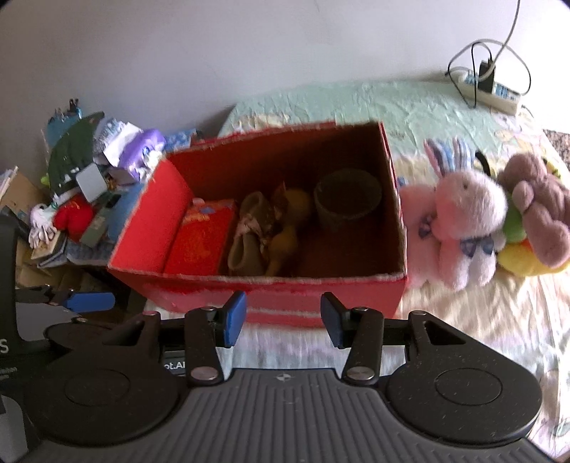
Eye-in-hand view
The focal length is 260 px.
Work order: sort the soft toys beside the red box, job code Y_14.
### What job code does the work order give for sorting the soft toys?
Y_14

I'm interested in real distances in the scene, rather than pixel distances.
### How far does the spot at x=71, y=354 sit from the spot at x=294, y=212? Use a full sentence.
The actual distance between the spot at x=294, y=212 and the spot at x=71, y=354 is close to 29.2 cm.

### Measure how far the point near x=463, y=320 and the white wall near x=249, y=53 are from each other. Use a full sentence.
The straight-line distance between the point near x=463, y=320 and the white wall near x=249, y=53 is 70.3 cm.

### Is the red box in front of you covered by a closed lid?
No, it's open.

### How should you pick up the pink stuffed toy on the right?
Close your fingers gently around its soft body and lift it without pulling on its ears.

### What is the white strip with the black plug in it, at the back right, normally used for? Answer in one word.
Power

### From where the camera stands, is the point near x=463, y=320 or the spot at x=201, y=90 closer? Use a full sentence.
In this photo, of the point near x=463, y=320 and the spot at x=201, y=90, the one closer to the camera is the point near x=463, y=320.

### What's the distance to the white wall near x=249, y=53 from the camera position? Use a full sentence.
The range from the camera to the white wall near x=249, y=53 is 56.2 cm.

